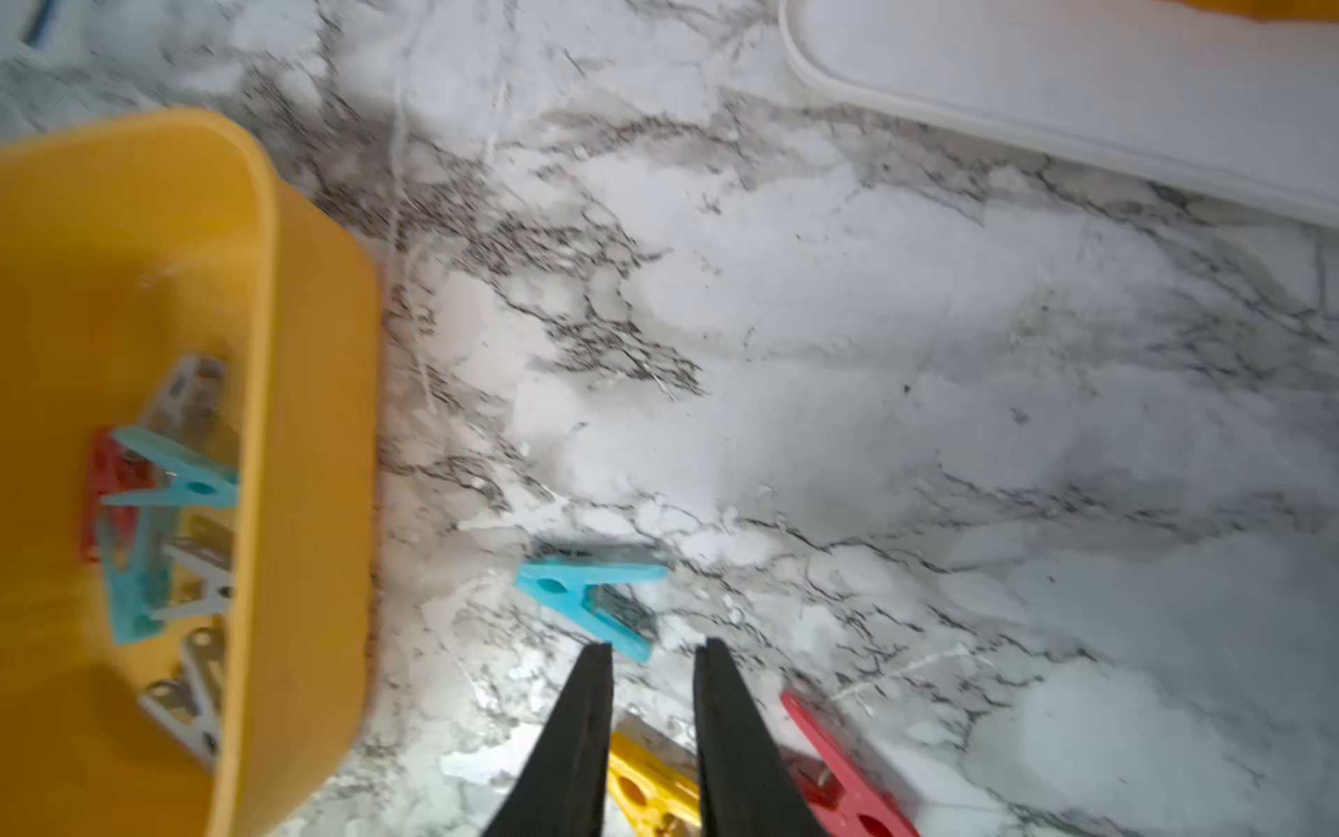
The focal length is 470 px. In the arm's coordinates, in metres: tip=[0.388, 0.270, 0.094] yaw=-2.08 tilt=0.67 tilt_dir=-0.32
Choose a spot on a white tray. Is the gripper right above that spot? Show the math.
White tray: at (1174, 94)
Spot straight below the gripper: (685, 598)
Error right in the image ≈ 0.177 m
Error up in the image ≈ 0.167 m
Image right, in the arm's axes = (cos(yaw), sin(yaw)) = (cos(-2.08), sin(-2.08)) = (-0.487, -0.873)
Image up, in the arm's axes = (-sin(yaw), cos(yaw)) = (0.873, -0.487)
Move = error right · image right + error up · image up = 0.177 · (-0.487, -0.873) + 0.167 · (0.873, -0.487) = (0.060, -0.236) m
New position = tip + move = (0.388, 0.270) + (0.060, -0.236) = (0.448, 0.034) m
Length of the move = √(0.060² + (-0.236)²) = 0.244 m
Lined up (within 0.02 m)? 0.244 ≥ 0.02, so no
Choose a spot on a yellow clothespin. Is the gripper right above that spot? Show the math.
Yellow clothespin: at (653, 792)
Spot straight below the gripper: (685, 598)
Error right in the image ≈ -0.010 m
Error up in the image ≈ -0.056 m
Image right, in the arm's axes = (cos(yaw), sin(yaw)) = (cos(-2.08), sin(-2.08)) = (-0.487, -0.873)
Image up, in the arm's axes = (-sin(yaw), cos(yaw)) = (0.873, -0.487)
Move = error right · image right + error up · image up = -0.010 · (-0.487, -0.873) + (-0.056) · (0.873, -0.487) = (-0.044, 0.036) m
New position = tip + move = (0.388, 0.270) + (-0.044, 0.036) = (0.344, 0.306) m
Length of the move = √((-0.044)² + 0.036²) = 0.057 m
Lined up (within 0.02 m)? 0.057 ≥ 0.02, so no
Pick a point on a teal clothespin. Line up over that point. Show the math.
Teal clothespin: at (560, 582)
Spot straight below the gripper: (685, 598)
Error right in the image ≈ -0.046 m
Error up in the image ≈ 0.004 m
Image right, in the arm's axes = (cos(yaw), sin(yaw)) = (cos(-2.08), sin(-2.08)) = (-0.487, -0.873)
Image up, in the arm's axes = (-sin(yaw), cos(yaw)) = (0.873, -0.487)
Move = error right · image right + error up · image up = -0.046 · (-0.487, -0.873) + 0.004 · (0.873, -0.487) = (0.026, 0.038) m
New position = tip + move = (0.388, 0.270) + (0.026, 0.038) = (0.414, 0.308) m
Length of the move = √(0.026² + 0.038²) = 0.046 m
Lined up before moving (within 0.02 m)? 0.046 ≥ 0.02, so no
